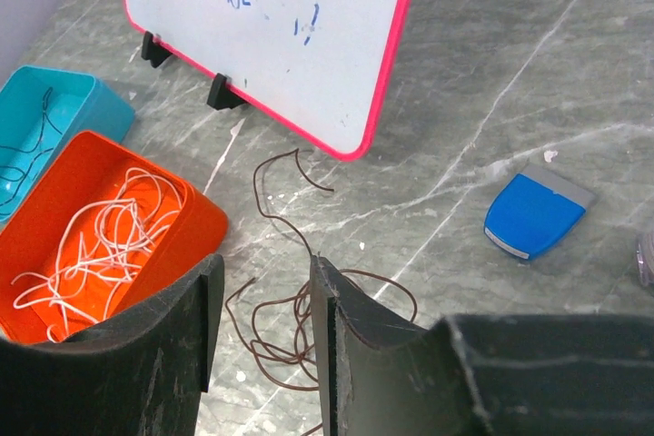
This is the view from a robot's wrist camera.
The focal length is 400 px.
How far left or right should I steer the arm to line up with the orange tray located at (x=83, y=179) in mm?
Answer:
left: 204 millimeters
What's the sideways correction so the jaws line up with the blue block located at (x=542, y=203) in mm?
Answer:
right: 164 millimeters
How far is the blue block located at (x=542, y=203) beyond where the jaws currently end, along the gripper axis in mm?
Answer:
about 77 millimeters
